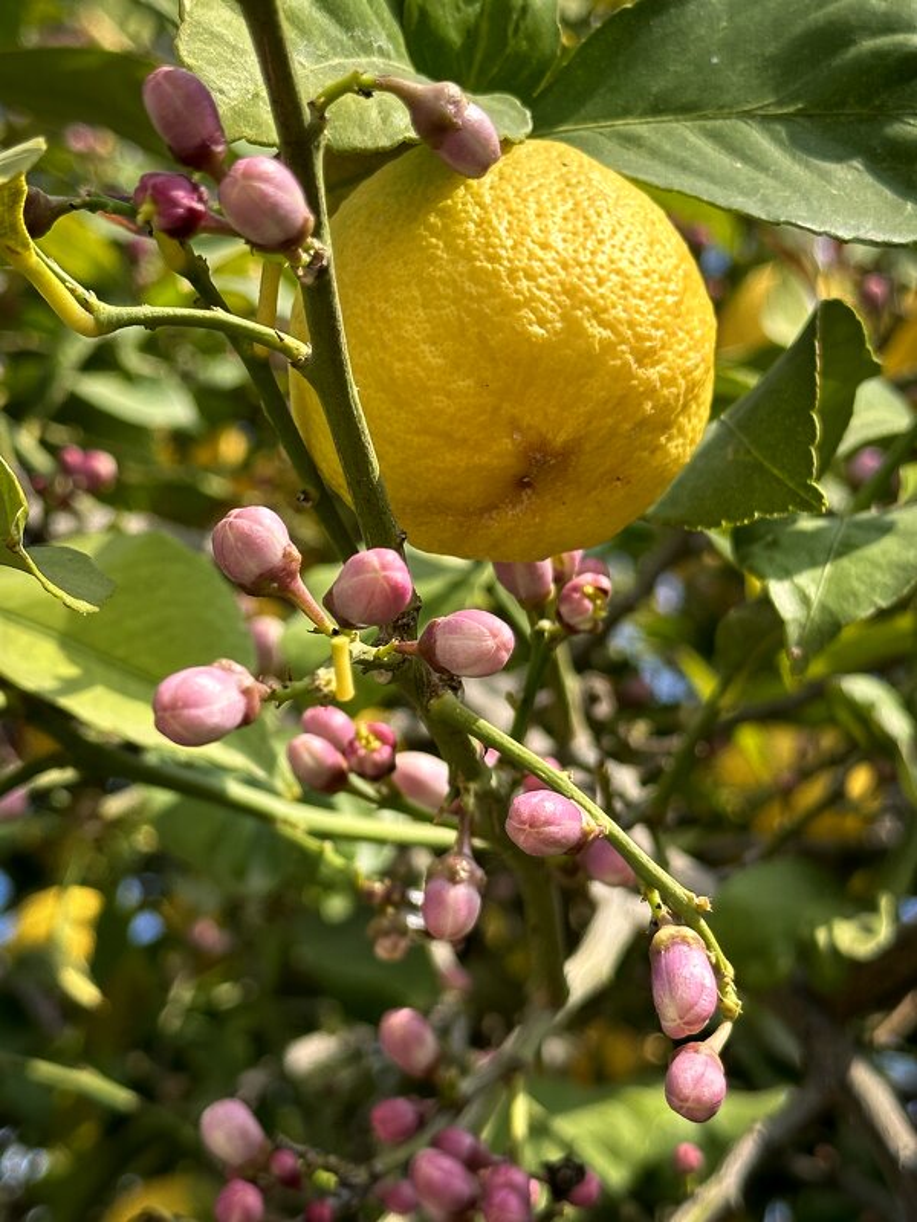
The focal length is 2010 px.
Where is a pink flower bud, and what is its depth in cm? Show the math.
Position in the image: (682, 981)
Endpoints: (674, 926), (688, 1034)
Span in the image = sqrt((688 - 674)^2 + (1034 - 926)^2) = 109 px
Actual span ≈ 1.6 cm
Depth = focal length * actual span / span in the image = 2010 * 1.6 / 109 = 29.5 cm
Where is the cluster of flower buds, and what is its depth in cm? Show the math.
Position in the image: (561, 588)
Endpoints: (494, 570), (607, 601)
Span in the image = sqrt((607 - 494)^2 + (601 - 570)^2) = 117 px
Actual span ≈ 2.0 cm
Depth = focal length * actual span / span in the image = 2010 * 2.0 / 117 = 34.4 cm
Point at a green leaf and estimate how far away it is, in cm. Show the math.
Position in the image: (761, 439)
Endpoints: (700, 527), (850, 313)
Span in the image = sqrt((850 - 700)^2 + (527 - 313)^2) = 261 px
Actual span ≈ 4.5 cm
Depth = focal length * actual span / span in the image = 2010 * 4.5 / 261 = 34.7 cm
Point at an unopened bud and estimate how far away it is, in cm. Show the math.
Position in the image: (185, 118)
Endpoints: (158, 67), (219, 176)
Span in the image = sqrt((219 - 158)^2 + (176 - 67)^2) = 125 px
Actual span ≈ 1.7 cm
Depth = focal length * actual span / span in the image = 2010 * 1.7 / 125 = 27.3 cm
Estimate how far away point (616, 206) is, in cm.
31.2
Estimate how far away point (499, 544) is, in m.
0.323
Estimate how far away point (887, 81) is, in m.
0.322
